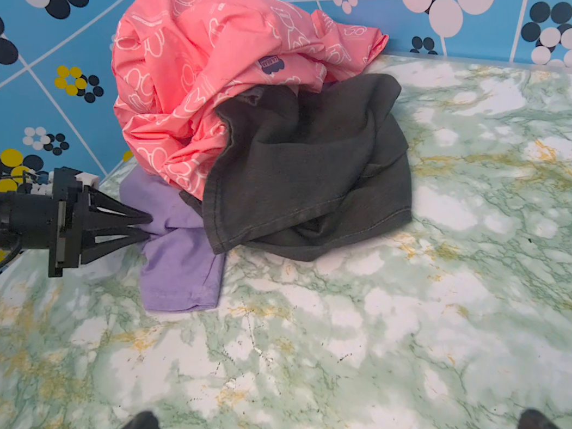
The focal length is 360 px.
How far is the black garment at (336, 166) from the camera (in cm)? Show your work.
True size: about 23.0 cm
Edge pixels: (206, 181), (407, 159)
Size in the image = sqrt((407 - 206)^2 + (181 - 159)^2) = 202 px
Depth = focal length * true size / size in the image = 360 * 23.0 / 202 = 41.0 cm
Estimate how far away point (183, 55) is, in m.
0.425
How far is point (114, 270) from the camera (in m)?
0.492
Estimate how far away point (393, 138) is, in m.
0.449
